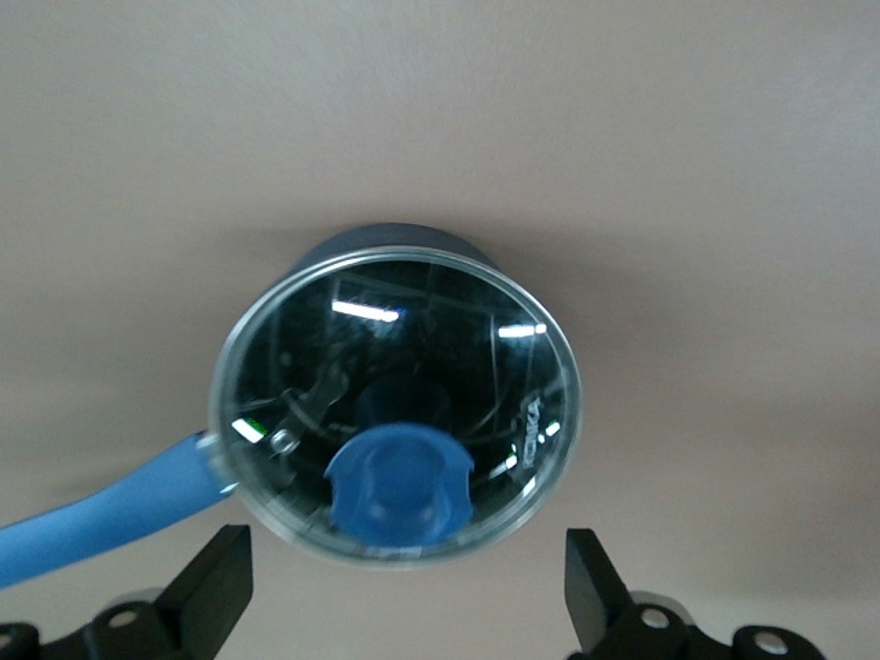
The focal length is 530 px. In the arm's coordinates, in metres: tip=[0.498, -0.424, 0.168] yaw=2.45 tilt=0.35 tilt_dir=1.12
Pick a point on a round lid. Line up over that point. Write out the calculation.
Round lid: pixel (414, 347)
Going straight down, the gripper lands at: (406, 443)
Offset right in the picture ≈ 0.007 m
Offset up in the picture ≈ 0.009 m
Picture right, in the arm's axes = (cos(yaw), sin(yaw)) = (cos(2.45), sin(2.45)) = (-0.770, 0.638)
Picture up, in the arm's axes = (-sin(yaw), cos(yaw)) = (-0.638, -0.770)
Move = offset right * picture right + offset up * picture up = 0.007 * (-0.770, 0.638) + 0.009 * (-0.638, -0.770) = (-0.011, -0.002) m
Goal = tip + move = (0.498, -0.424) + (-0.011, -0.002) = (0.487, -0.426) m
Length of the move = sqrt((-0.011)^2 + (-0.002)^2) = 0.011 m
Lined up already (within 0.02 m)? 0.011 < 0.02, so yes
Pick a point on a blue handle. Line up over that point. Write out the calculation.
Blue handle: pixel (169, 488)
Going straight down, the gripper lands at: (406, 443)
Offset right in the picture ≈ -0.117 m
Offset up in the picture ≈ -0.047 m
Picture right, in the arm's axes = (cos(yaw), sin(yaw)) = (cos(2.45), sin(2.45)) = (-0.770, 0.638)
Picture up, in the arm's axes = (-sin(yaw), cos(yaw)) = (-0.638, -0.770)
Move = offset right * picture right + offset up * picture up = -0.117 * (-0.770, 0.638) + (-0.047) * (-0.638, -0.770) = (0.120, -0.038) m
Goal = tip + move = (0.498, -0.424) + (0.120, -0.038) = (0.618, -0.462) m
Length of the move = sqrt(0.120^2 + (-0.038)^2) = 0.126 m
Lined up already (within 0.02 m)? 0.126 >= 0.02, so no
